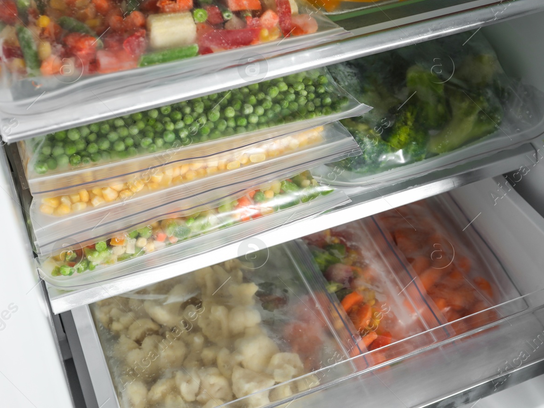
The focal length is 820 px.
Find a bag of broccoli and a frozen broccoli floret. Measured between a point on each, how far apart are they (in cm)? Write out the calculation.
Bag of broccoli: at (433, 103), depth ≈ 63.8 cm
Frozen broccoli floret: at (466, 122), depth ≈ 63.7 cm
Gap in the image plane ≈ 3.0 cm
Depth gap = 63.8 - 63.7 = 0.1 cm
Straight-line distance = sqrt(gap in the image plane^2 + depth gap^2) = sqrt(3.0^2 + 0.1^2) = 3.0 cm
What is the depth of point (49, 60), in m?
0.450
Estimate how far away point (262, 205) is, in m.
0.563
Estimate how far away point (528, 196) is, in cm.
68.1
